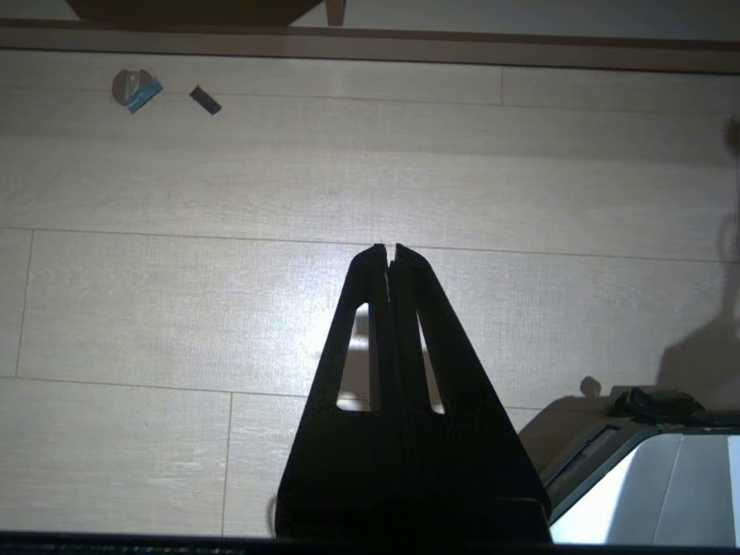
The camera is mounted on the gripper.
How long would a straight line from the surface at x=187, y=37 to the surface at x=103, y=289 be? ~34.3 cm
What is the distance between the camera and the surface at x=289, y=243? Its depth is about 65.2 cm.
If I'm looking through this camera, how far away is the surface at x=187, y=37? Depth: 63.0 cm.
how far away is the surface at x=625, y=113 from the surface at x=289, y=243 Best guess: 47.6 cm.
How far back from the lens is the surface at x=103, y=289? It's 63.9 cm away.
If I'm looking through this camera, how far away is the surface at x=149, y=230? Roughly 64.9 cm from the viewpoint.
